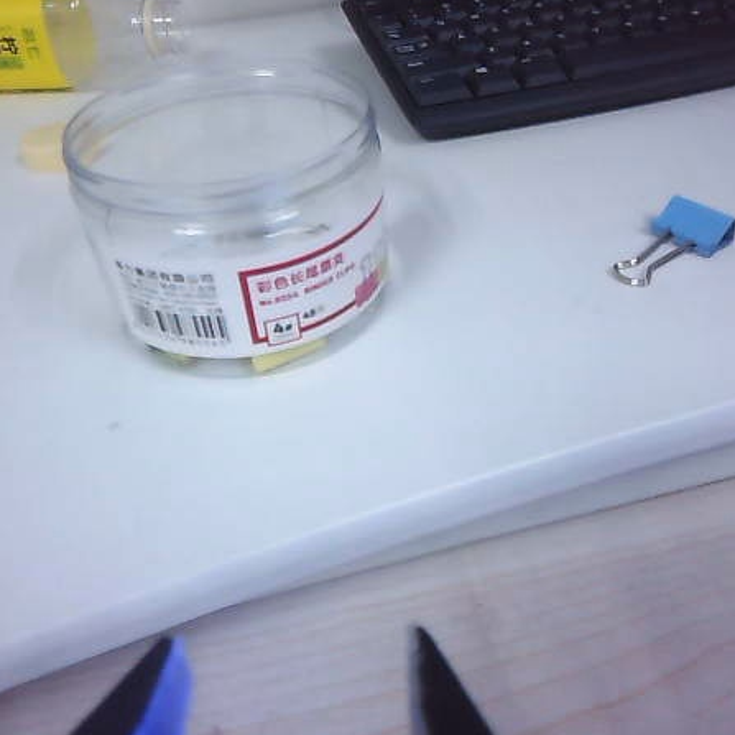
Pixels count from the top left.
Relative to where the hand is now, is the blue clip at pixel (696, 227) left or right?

right

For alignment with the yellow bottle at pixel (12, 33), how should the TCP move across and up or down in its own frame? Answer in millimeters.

191 millimeters left, 34 millimeters up

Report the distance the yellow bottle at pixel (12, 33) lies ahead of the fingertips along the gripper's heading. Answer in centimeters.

approx. 38.2 centimeters

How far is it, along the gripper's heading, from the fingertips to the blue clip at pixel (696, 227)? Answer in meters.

approx. 0.199 meters

